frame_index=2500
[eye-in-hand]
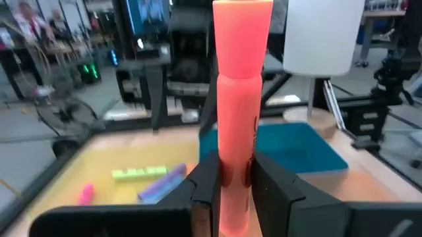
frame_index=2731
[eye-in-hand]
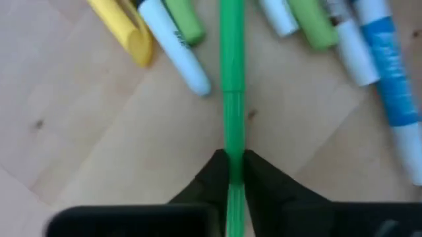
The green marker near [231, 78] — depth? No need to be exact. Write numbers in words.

Ninety-seven millimetres.

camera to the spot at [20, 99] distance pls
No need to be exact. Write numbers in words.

One hundred thirteen millimetres.

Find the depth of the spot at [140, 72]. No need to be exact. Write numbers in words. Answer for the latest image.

One hundred seven millimetres.

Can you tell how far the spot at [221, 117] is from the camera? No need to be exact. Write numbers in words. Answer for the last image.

One hundred seven millimetres.

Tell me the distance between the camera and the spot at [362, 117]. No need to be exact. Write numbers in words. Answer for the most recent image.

One hundred two millimetres.

